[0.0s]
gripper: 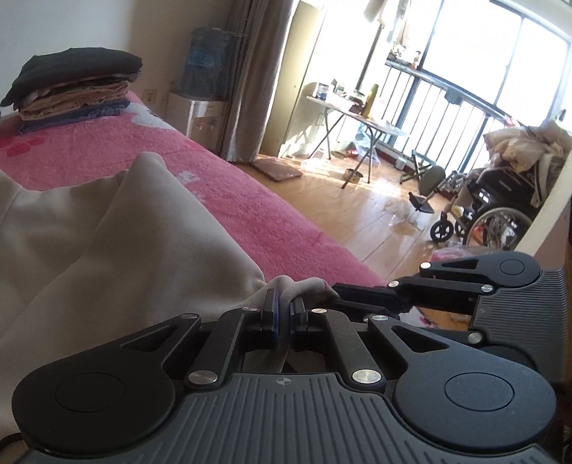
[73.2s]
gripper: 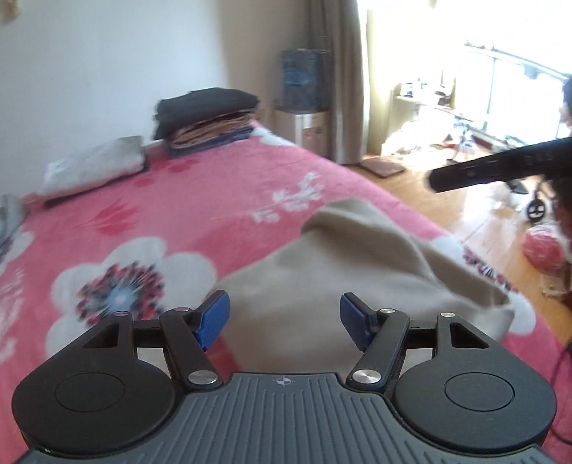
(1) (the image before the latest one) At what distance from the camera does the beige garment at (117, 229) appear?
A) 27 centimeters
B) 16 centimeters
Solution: B
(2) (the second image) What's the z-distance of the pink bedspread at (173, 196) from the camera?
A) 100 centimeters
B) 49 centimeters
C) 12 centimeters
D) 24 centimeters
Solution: B
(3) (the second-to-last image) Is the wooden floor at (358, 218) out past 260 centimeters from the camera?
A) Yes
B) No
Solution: B
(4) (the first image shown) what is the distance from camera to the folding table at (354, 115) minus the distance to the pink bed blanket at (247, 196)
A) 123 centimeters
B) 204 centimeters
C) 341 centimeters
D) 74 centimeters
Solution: A
